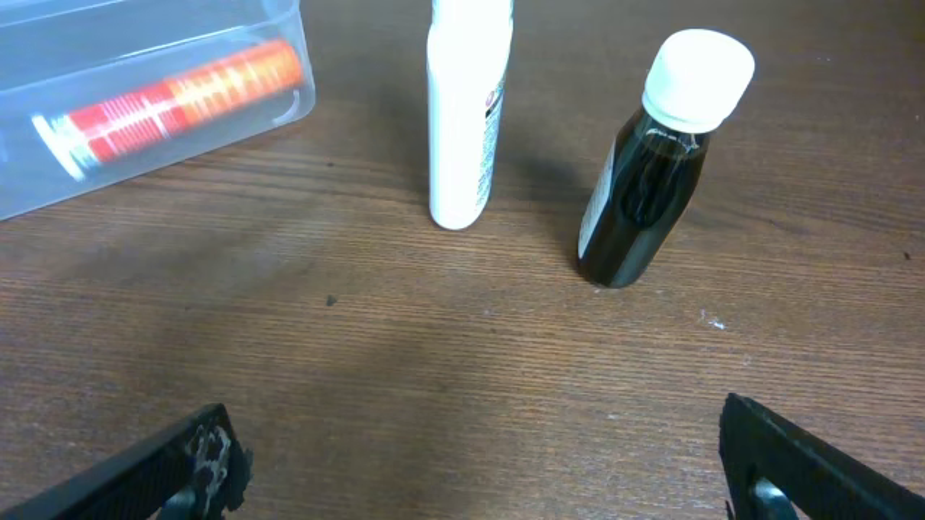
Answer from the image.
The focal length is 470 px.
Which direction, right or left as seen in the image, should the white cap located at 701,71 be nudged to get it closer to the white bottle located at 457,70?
left
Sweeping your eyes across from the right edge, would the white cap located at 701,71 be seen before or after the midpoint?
before
